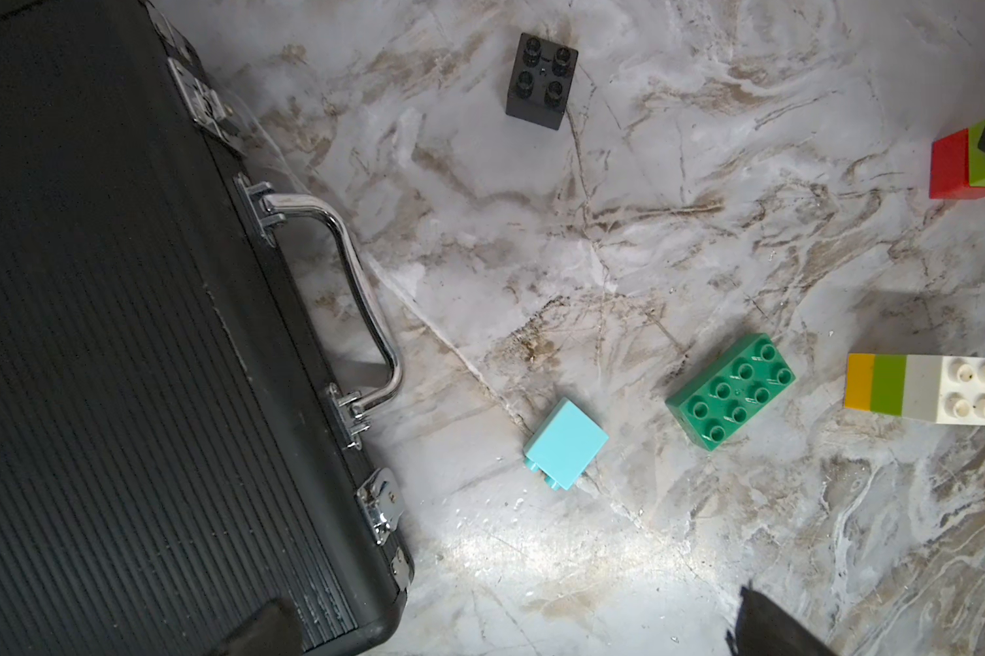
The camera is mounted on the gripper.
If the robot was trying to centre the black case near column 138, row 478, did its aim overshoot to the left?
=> No
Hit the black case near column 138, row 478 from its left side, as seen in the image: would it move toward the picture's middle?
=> Yes
